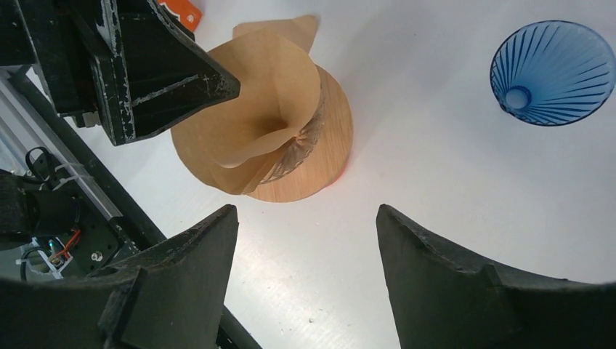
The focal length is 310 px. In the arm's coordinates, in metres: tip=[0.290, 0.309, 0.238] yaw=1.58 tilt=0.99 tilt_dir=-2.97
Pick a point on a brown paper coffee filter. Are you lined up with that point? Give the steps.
Brown paper coffee filter: at (250, 109)
Going straight down, the gripper lands at: (353, 203)
Error right in the picture ≈ -0.059 m
Error up in the picture ≈ 0.072 m
Picture right, in the arm's axes = (cos(yaw), sin(yaw)) = (cos(1.58), sin(1.58)) = (-0.009, 1.000)
Picture up, in the arm's axes = (-sin(yaw), cos(yaw)) = (-1.000, -0.009)
Move = error right * picture right + error up * picture up = -0.059 * (-0.009, 1.000) + 0.072 * (-1.000, -0.009) = (-0.071, -0.060) m
New position = tip + move = (0.290, 0.309) + (-0.071, -0.060) = (0.219, 0.249) m
Length of the move = sqrt((-0.071)^2 + (-0.060)^2) = 0.093 m
Lined up (within 0.02 m)? 0.093 >= 0.02, so no
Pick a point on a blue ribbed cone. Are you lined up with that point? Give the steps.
Blue ribbed cone: at (552, 69)
Going straight down, the gripper lands at: (353, 203)
Error right in the picture ≈ 0.193 m
Error up in the picture ≈ 0.127 m
Picture right, in the arm's axes = (cos(yaw), sin(yaw)) = (cos(1.58), sin(1.58)) = (-0.009, 1.000)
Picture up, in the arm's axes = (-sin(yaw), cos(yaw)) = (-1.000, -0.009)
Move = error right * picture right + error up * picture up = 0.193 * (-0.009, 1.000) + 0.127 * (-1.000, -0.009) = (-0.129, 0.192) m
New position = tip + move = (0.290, 0.309) + (-0.129, 0.192) = (0.161, 0.501) m
Length of the move = sqrt((-0.129)^2 + 0.192^2) = 0.231 m
Lined up (within 0.02 m)? 0.231 >= 0.02, so no
